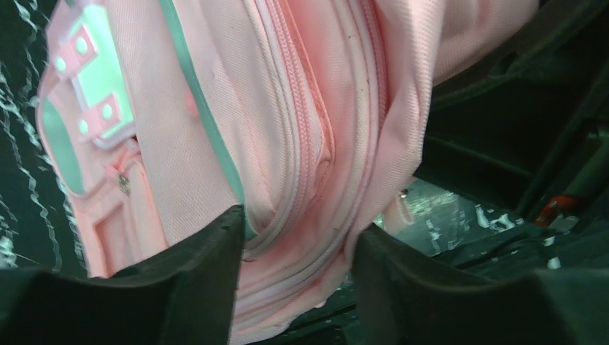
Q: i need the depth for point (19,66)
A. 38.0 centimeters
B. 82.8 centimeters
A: A
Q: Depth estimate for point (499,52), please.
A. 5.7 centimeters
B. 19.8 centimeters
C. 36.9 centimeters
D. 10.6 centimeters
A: D
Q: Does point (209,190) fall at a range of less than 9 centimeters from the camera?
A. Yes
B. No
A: B
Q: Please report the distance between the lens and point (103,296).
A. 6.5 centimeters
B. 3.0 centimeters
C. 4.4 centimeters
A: C
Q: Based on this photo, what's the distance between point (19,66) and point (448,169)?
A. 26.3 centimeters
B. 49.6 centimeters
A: B
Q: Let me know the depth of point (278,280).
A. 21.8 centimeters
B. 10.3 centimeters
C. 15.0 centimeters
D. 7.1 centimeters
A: C
